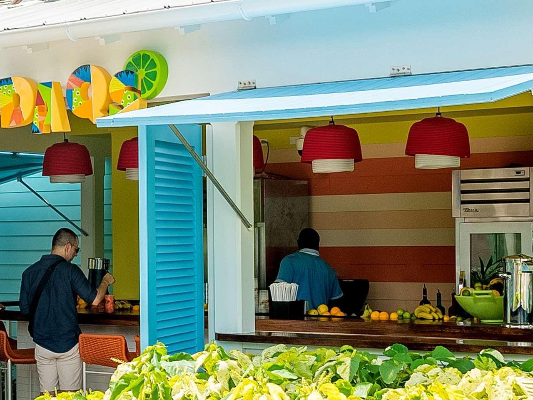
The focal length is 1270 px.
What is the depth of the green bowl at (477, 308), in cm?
882.0
